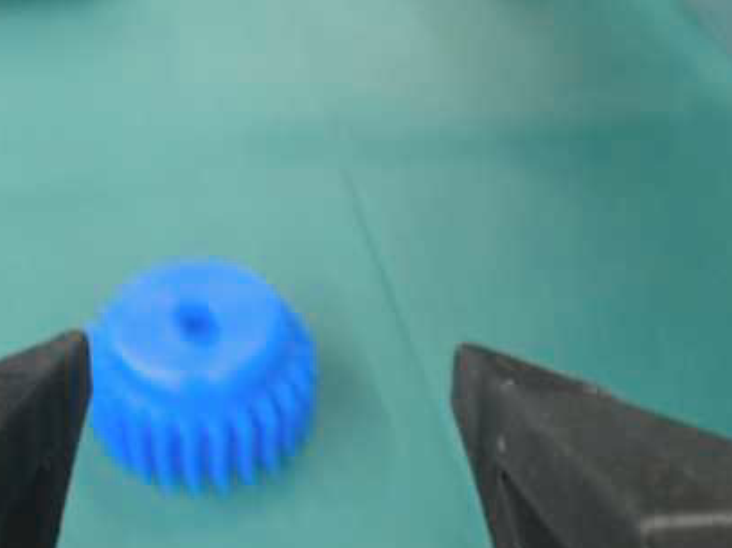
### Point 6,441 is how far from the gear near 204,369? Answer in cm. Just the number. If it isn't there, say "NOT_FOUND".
25.9

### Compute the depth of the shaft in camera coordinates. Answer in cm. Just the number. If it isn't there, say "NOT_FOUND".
NOT_FOUND

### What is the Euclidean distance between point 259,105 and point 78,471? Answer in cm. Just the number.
24.2

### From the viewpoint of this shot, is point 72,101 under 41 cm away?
no

